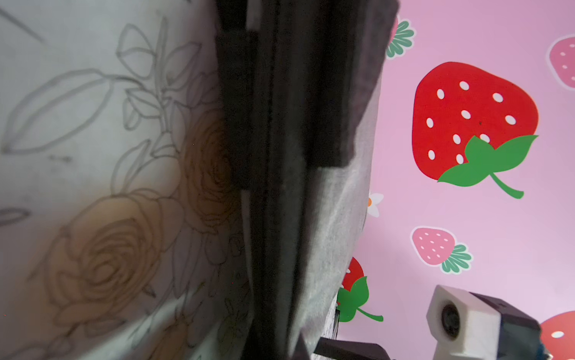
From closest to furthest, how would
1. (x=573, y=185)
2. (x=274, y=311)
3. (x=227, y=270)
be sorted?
(x=274, y=311)
(x=227, y=270)
(x=573, y=185)

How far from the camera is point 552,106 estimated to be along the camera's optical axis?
38.3 centimetres

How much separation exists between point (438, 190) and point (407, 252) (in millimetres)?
121

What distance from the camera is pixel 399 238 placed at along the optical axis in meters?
0.493

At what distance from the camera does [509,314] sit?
15.1 centimetres

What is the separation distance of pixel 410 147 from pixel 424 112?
0.197 ft

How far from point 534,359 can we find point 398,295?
398mm

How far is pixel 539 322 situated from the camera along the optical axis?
433 millimetres

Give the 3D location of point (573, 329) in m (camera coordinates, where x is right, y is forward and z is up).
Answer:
(0.437, 0.419, -0.211)

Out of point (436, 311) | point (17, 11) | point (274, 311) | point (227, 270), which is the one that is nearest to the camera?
point (17, 11)

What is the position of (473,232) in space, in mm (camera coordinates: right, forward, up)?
(310, 446, -81)

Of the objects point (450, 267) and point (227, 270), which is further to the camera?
point (450, 267)

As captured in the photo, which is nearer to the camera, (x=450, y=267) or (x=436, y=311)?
(x=436, y=311)

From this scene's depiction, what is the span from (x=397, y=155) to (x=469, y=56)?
0.176 m

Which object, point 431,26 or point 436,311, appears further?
point 431,26

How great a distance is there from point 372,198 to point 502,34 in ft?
0.998

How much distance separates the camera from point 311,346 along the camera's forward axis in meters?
0.132

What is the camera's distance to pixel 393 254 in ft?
1.652

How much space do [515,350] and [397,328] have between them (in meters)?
0.434

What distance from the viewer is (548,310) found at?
426 millimetres

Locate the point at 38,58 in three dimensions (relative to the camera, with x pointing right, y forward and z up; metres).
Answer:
(-0.038, 0.037, 0.018)

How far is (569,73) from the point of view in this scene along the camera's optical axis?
37.2cm

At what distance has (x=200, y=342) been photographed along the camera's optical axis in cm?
9.0
